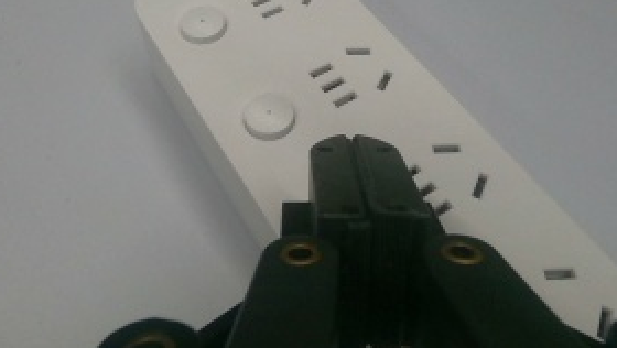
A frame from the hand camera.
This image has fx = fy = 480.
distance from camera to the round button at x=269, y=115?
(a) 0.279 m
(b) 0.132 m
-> b
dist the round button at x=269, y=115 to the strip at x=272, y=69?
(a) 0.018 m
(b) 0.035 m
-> a
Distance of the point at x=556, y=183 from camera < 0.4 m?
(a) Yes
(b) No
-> a
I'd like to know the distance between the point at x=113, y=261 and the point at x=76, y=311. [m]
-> 0.017 m.
